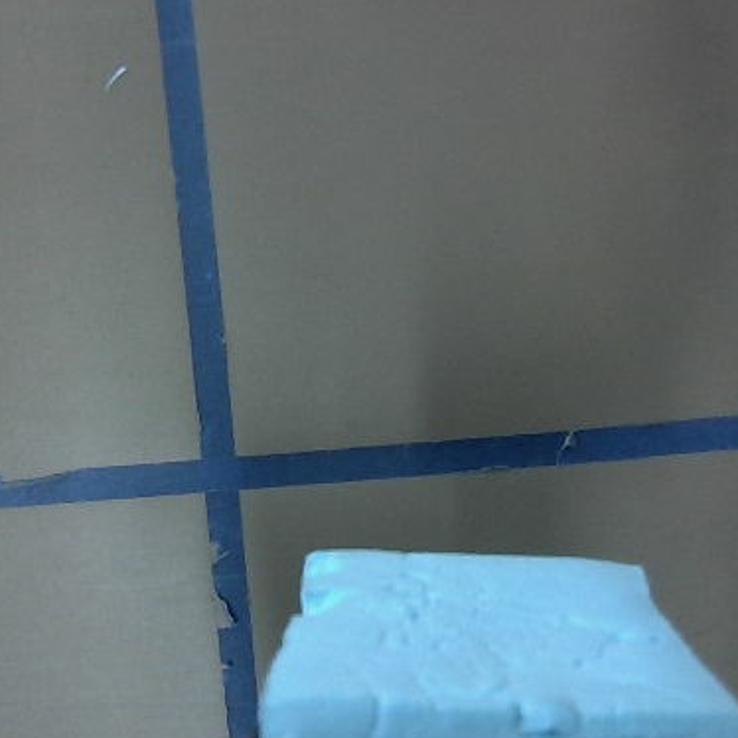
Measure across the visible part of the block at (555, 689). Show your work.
True size ~ 5.7 cm
Edges: (265, 689), (725, 689)
Size in pixels = 725 - 265 = 460 px
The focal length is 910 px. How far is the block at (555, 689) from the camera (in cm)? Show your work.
Depth = focal length * true size / size in pixels = 910 * 5.7 / 460 = 11.3 cm
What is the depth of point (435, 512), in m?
0.27
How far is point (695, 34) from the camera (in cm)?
24.9
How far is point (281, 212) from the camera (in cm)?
25.6
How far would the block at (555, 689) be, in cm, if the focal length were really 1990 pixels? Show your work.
Depth = focal length * true size / size in pixels = 1990 * 5.7 / 460 = 24.7 cm
